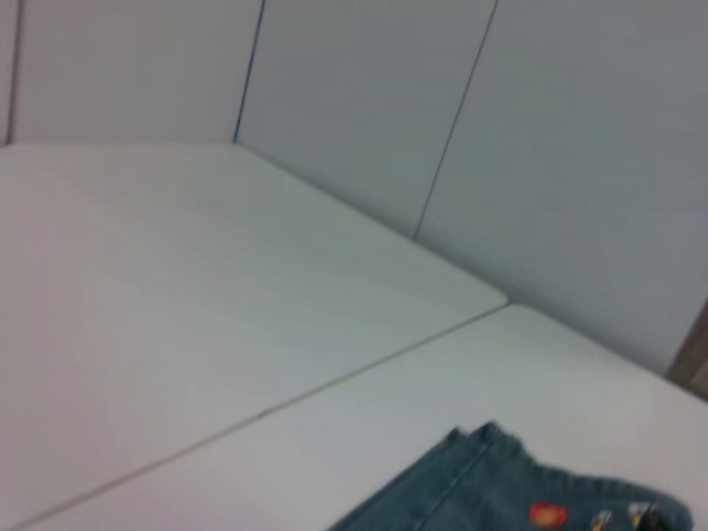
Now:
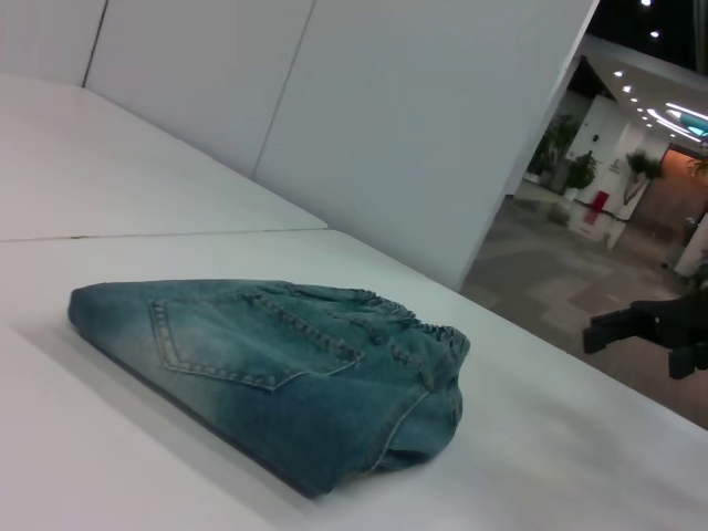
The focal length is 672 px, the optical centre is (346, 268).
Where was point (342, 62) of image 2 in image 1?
[518, 110]
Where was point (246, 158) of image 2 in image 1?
[407, 214]
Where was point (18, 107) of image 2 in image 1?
[179, 193]
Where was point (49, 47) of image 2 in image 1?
[198, 106]
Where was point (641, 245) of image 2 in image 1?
out of view
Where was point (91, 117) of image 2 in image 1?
[247, 186]
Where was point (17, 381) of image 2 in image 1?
out of view
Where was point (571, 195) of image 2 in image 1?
out of view
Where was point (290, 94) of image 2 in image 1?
[456, 146]
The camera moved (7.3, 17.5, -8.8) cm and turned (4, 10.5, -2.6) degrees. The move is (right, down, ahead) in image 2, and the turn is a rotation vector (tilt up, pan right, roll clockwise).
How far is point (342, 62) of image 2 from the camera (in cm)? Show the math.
Match in image 1: (518, 110)
Lens distortion: small
With the camera's turn undone = (518, 110) rotated by (-4, -10.5, 2.6) degrees = (395, 168)
Parallax in y = 168 - 62 = 106 px
Pixels from centre = 168 - 268 = -100 px
Depth = (focal length * move down - pixels from centre * move ahead) / parallax = (672 * 17.5 - (-100) * (-8.8)) / 106 = (11760 - 880) / 106 = 10880 / 106 = 102.6 cm
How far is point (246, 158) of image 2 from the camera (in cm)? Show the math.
Match in image 1: (407, 214)
Lens distortion: small
With the camera's turn undone = (407, 214) rotated by (-4, -10.5, 2.6) degrees = (285, 261)
Parallax in y = 261 - 158 = 103 px
Pixels from centre = 261 - 268 = -7 px
Depth = (focal length * move down - pixels from centre * move ahead) / parallax = (672 * 17.5 - (-7) * (-8.8)) / 103 = (11760 - 61.6) / 103 = 11698.4 / 103 = 113.6 cm
